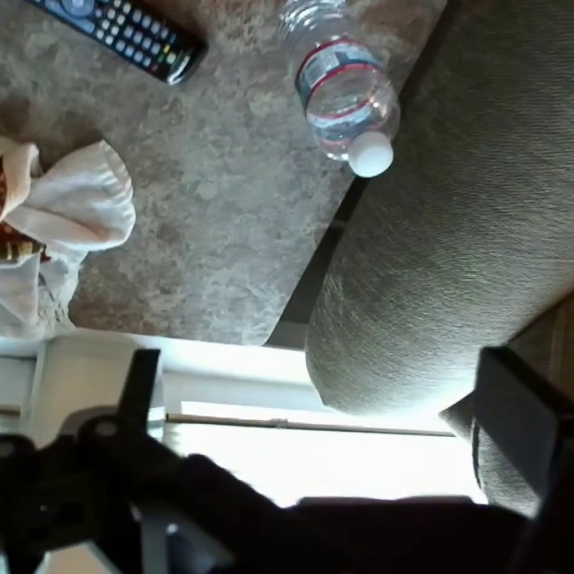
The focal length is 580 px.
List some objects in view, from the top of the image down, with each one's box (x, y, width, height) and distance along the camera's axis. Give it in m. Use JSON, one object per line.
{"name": "clear plastic bottle", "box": [280, 0, 119, 177], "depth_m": 0.380}
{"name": "black remote control", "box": [28, 0, 178, 85], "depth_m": 0.474}
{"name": "white window blind", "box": [165, 423, 319, 83], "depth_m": 0.990}

